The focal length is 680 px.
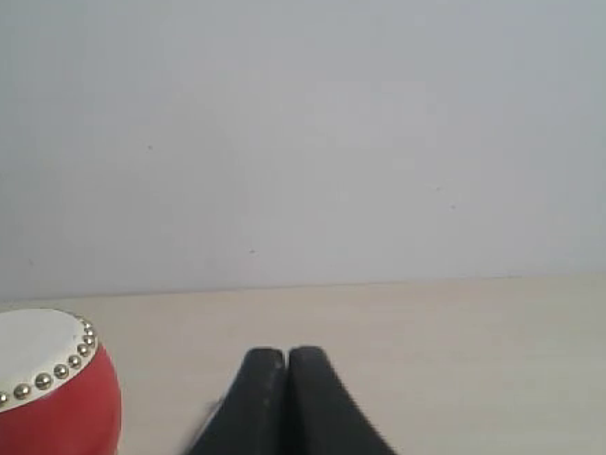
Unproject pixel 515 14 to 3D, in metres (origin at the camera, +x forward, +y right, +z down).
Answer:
(0.598, 0.185, -0.186)

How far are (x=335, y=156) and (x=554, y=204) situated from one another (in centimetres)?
21.8

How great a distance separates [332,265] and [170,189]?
18.5 centimetres

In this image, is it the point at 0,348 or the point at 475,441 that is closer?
the point at 0,348

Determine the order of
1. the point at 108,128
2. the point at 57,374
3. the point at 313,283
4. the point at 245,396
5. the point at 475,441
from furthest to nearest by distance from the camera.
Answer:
the point at 313,283, the point at 108,128, the point at 475,441, the point at 57,374, the point at 245,396

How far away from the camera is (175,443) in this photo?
492 mm

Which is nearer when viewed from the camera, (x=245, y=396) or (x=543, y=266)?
(x=245, y=396)

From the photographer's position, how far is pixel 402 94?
63.1cm

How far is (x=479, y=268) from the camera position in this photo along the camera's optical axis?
704 mm

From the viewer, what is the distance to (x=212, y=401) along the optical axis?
21.14 inches

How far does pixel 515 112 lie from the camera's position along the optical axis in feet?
2.080

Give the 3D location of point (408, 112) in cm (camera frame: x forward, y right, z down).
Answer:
(63.8, 9.9, -10.8)

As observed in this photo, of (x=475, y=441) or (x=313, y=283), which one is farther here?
(x=313, y=283)

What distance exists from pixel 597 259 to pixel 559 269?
36 millimetres

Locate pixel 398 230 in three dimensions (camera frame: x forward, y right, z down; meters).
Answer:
(0.689, 0.096, 0.003)

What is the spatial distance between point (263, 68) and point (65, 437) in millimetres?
366

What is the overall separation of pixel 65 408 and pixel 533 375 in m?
0.350

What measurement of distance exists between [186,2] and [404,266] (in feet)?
1.103

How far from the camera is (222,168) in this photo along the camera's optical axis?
669 millimetres

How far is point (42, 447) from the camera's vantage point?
0.394m

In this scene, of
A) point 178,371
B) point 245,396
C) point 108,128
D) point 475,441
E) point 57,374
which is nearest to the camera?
point 245,396

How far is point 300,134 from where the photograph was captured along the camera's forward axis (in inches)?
25.62

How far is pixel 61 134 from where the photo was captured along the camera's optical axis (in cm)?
66.1
